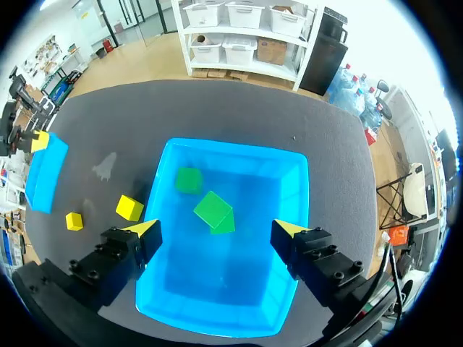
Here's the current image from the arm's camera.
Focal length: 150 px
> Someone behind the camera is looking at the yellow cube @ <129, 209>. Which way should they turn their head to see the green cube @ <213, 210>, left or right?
right
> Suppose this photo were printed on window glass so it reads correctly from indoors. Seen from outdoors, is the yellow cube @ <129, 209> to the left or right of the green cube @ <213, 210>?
right
